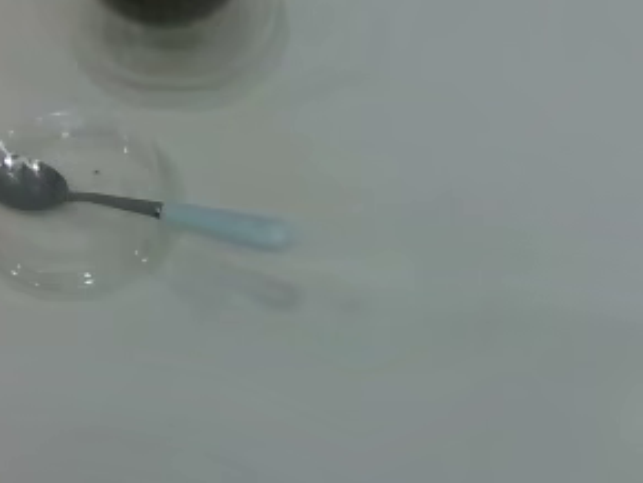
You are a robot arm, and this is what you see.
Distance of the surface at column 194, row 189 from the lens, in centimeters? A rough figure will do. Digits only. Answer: 58
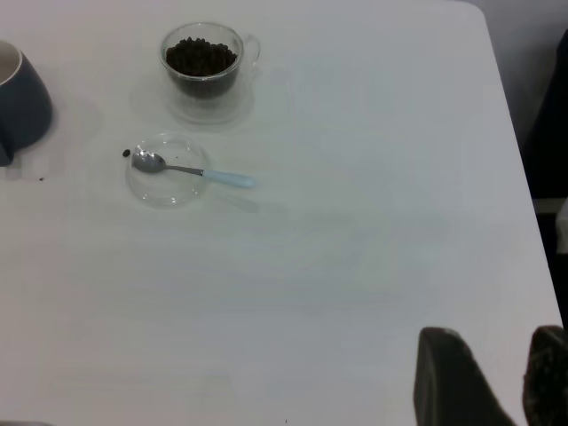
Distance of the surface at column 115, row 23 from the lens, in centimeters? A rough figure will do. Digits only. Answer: 69
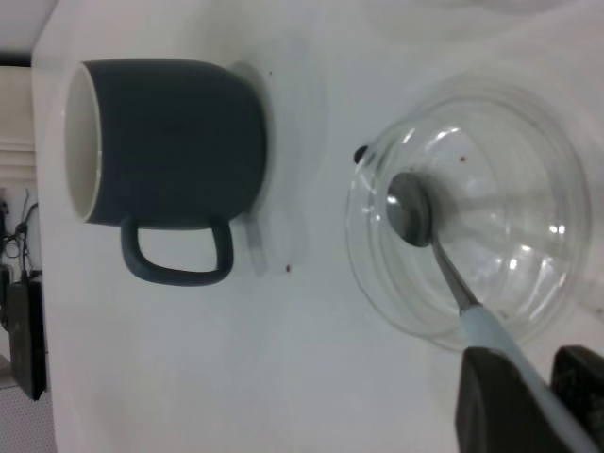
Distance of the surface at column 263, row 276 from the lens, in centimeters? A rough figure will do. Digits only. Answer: 32
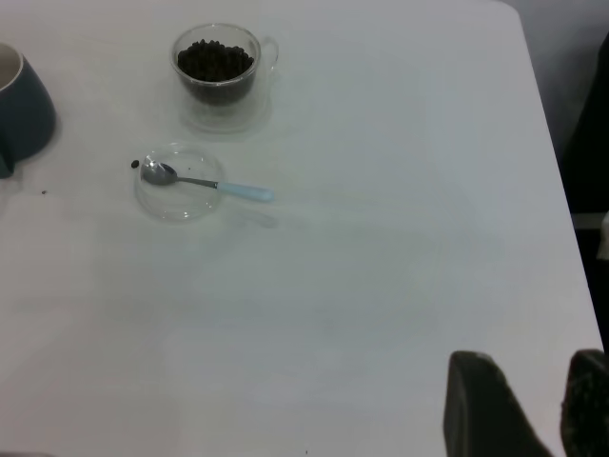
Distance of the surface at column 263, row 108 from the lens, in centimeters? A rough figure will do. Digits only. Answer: 63
